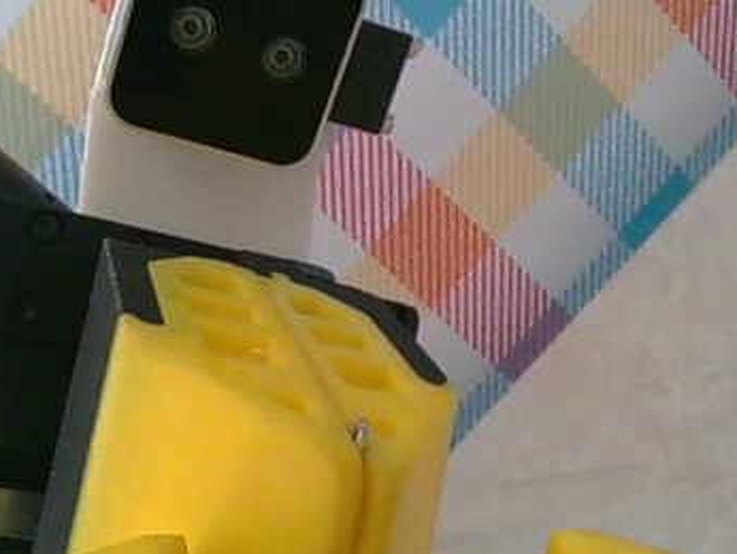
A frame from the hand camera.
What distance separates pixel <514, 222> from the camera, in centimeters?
I'd estimate 79.0 centimeters.
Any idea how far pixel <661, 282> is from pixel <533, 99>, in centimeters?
About 20.7 centimeters.
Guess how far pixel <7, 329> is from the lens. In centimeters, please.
It's roughly 14.5 centimeters from the lens.
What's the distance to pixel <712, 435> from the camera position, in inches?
Maybe 20.7 inches.
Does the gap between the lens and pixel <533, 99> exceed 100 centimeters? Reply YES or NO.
NO
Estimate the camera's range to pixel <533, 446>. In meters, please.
About 0.661 meters.
